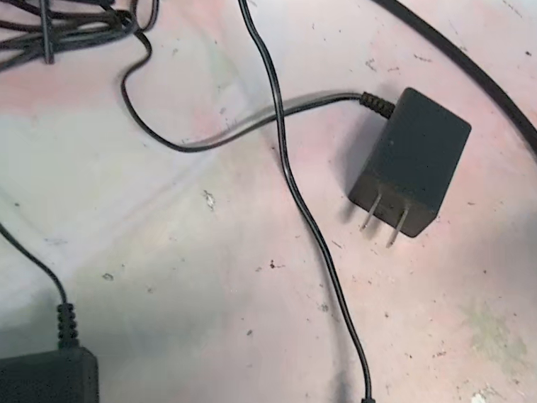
Prompt: If you faced the camera, which of your ears, left or right, would be farther from the small pronged power adapter at pixel <407, 160>?
Response: right

Prompt: Cutting the print down the middle and keeping only the left piece, would you still have most of the small pronged power adapter at pixel <407, 160>?
Response: no

